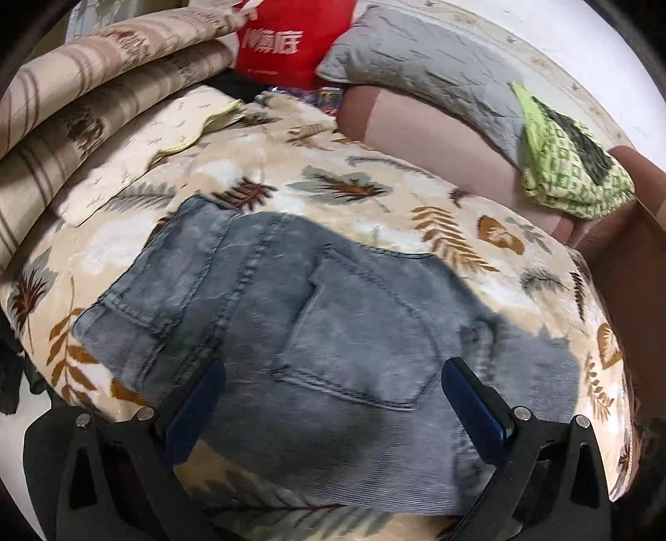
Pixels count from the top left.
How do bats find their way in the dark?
Many bats make high-pitched sounds and listen for the echoes.
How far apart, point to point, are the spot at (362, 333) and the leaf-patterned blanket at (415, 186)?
approximately 0.369 metres
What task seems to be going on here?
The gripper seems to be handling or folding a piece of denim clothing.
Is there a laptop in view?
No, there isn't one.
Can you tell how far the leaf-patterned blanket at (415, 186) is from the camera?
approximately 0.452 metres
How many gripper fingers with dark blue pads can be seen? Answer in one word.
Two
